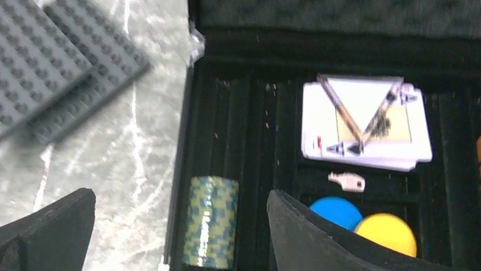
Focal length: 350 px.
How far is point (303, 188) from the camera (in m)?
0.289
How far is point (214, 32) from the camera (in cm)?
31.1
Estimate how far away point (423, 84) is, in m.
0.302
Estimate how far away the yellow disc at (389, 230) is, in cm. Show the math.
Physical span ≈ 4.3 cm
Edges: (364, 219), (415, 242)
Span in pixels = √((415 − 364)² + (242 − 219)²) = 56 px
Distance = focal length × physical span / span in pixels = 350 × 4.3 / 56 = 26.9 cm
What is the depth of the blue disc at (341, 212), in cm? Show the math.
Physical span ≈ 3.6 cm
Edges: (319, 199), (358, 222)
Span in pixels = √((358 − 319)² + (222 − 199)²) = 45 px
Distance = focal length × physical span / span in pixels = 350 × 3.6 / 45 = 28.0 cm
